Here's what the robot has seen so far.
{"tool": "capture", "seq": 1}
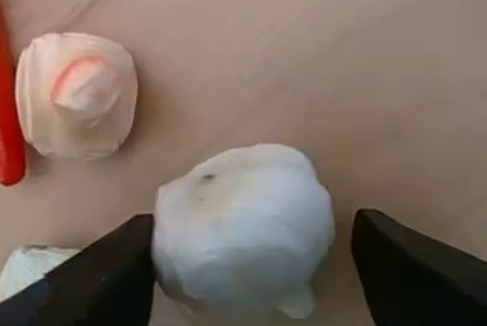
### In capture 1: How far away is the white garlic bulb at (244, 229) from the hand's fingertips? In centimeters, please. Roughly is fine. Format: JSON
{"value_cm": 2}

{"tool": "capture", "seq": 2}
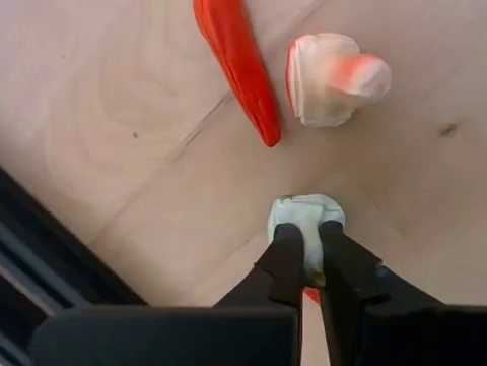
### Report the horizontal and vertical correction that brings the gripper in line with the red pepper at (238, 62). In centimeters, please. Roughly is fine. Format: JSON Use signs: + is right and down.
{"right_cm": -2, "down_cm": -6}

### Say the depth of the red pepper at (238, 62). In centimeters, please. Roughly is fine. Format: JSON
{"value_cm": 10}

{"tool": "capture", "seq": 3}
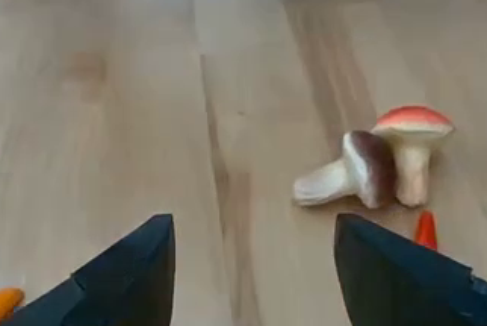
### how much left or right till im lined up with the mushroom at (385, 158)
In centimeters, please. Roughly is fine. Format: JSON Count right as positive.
{"right_cm": 5}

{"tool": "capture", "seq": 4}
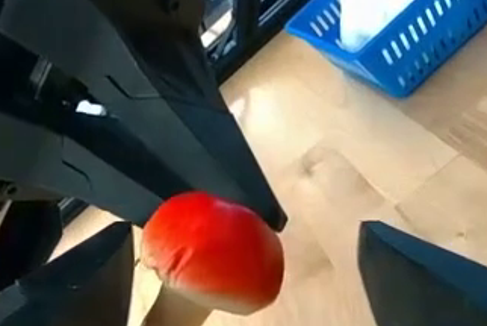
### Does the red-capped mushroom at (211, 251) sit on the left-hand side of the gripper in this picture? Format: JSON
{"value": true}

